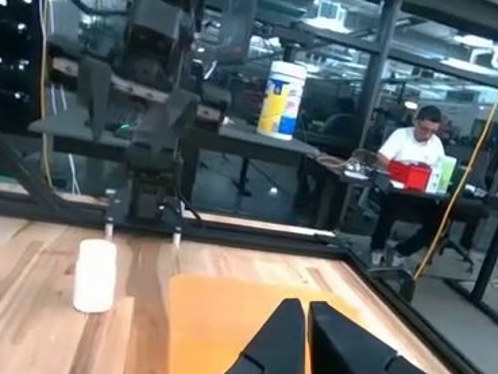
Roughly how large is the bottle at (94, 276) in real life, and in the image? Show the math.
Actual size: about 7.8 cm
Endpoints: (94, 239), (94, 312)
Size in the image = 312 - 239 = 73 px
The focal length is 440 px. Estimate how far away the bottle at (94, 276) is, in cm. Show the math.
Depth = focal length * actual size / size in the image = 440 * 7.8 / 73 = 47.0 cm
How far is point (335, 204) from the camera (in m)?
2.635
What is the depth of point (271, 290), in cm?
47.0
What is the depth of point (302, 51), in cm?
335.3
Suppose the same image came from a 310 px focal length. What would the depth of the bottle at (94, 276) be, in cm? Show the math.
Depth = focal length * actual size / size in the image = 310 * 7.8 / 73 = 33.1 cm
